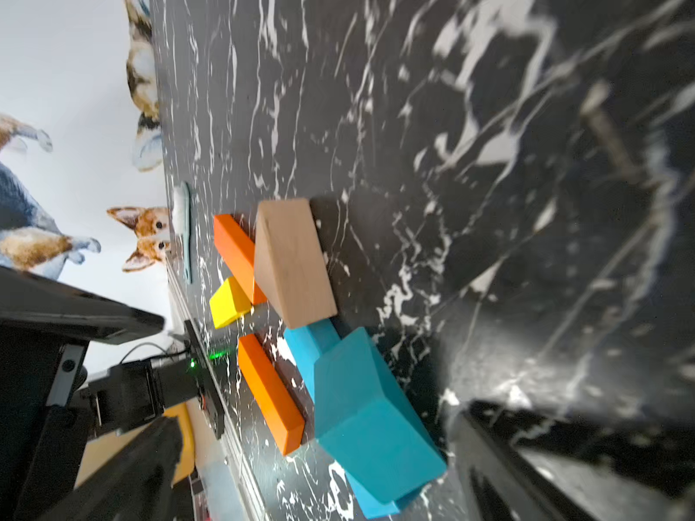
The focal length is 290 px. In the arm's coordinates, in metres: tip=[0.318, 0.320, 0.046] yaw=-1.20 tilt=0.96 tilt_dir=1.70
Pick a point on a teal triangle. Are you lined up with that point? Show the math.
Teal triangle: pixel (373, 406)
Going straight down, the gripper lands at: (339, 419)
Gap right in the picture ≈ 0.008 m
Gap up in the picture ≈ 0.007 m
Picture right, in the arm's axes = (cos(yaw), sin(yaw)) = (cos(-1.20), sin(-1.20)) = (0.362, -0.932)
Picture up, in the arm's axes = (-sin(yaw), cos(yaw)) = (0.932, 0.362)
Move = gap right × picture right + gap up × picture up = 0.008 × (0.362, -0.932) + 0.007 × (0.932, 0.362) = (0.009, -0.005) m
New position = tip + move = (0.318, 0.320) + (0.009, -0.005) = (0.327, 0.315) m
Distance to move = √(0.009² + (-0.005)²) = 0.010 m
Lined up (within 0.02 m)? 0.010 < 0.02, so yes
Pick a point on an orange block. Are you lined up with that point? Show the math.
Orange block: pixel (268, 397)
Going straight down, the gripper lands at: (339, 419)
Gap right in the picture ≈ -0.102 m
Gap up in the picture ≈ -0.067 m (as if seen from straight overhead; perspective puts the point's pixel above the landing spot)
Picture right, in the arm's axes = (cos(yaw), sin(yaw)) = (cos(-1.20), sin(-1.20)) = (0.362, -0.932)
Picture up, in the arm's axes = (-sin(yaw), cos(yaw)) = (0.932, 0.362)
Move = gap right × picture right + gap up × picture up = -0.102 × (0.362, -0.932) + (-0.067) × (0.932, 0.362) = (-0.099, 0.071) m
New position = tip + move = (0.318, 0.320) + (-0.099, 0.071) = (0.219, 0.391) m
Distance to move = √((-0.099)² + 0.071²) = 0.122 m
Lined up (within 0.02 m)? 0.122 ≥ 0.02, so no
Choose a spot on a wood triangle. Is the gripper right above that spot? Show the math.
Wood triangle: pixel (297, 265)
Going straight down, the gripper lands at: (339, 419)
Gap right in the picture ≈ -0.051 m
Gap up in the picture ≈ 0.036 m
Picture right, in the arm's axes = (cos(yaw), sin(yaw)) = (cos(-1.20), sin(-1.20)) = (0.362, -0.932)
Picture up, in the arm's axes = (-sin(yaw), cos(yaw)) = (0.932, 0.362)
Move = gap right × picture right + gap up × picture up = -0.051 × (0.362, -0.932) + 0.036 × (0.932, 0.362) = (0.015, 0.061) m
New position = tip + move = (0.318, 0.320) + (0.015, 0.061) = (0.333, 0.381) m
Distance to move = √(0.015² + 0.061²) = 0.063 m
Lined up (within 0.02 m)? 0.063 ≥ 0.02, so no
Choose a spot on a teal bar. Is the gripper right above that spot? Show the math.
Teal bar: pixel (306, 350)
Going straight down, the gripper lands at: (339, 419)
Gap right in the picture ≈ -0.048 m
Gap up in the picture ≈ -0.005 m (as if seen from straight overhead; perspective puts the point's pixel above the landing spot)
Picture right, in the arm's axes = (cos(yaw), sin(yaw)) = (cos(-1.20), sin(-1.20)) = (0.362, -0.932)
Picture up, in the arm's axes = (-sin(yaw), cos(yaw)) = (0.932, 0.362)
Move = gap right × picture right + gap up × picture up = -0.048 × (0.362, -0.932) + (-0.005) × (0.932, 0.362) = (-0.022, 0.043) m
New position = tip + move = (0.318, 0.320) + (-0.022, 0.043) = (0.296, 0.363) m
Distance to move = √((-0.022)² + 0.043²) = 0.048 m
Lined up (within 0.02 m)? 0.048 ≥ 0.02, so no
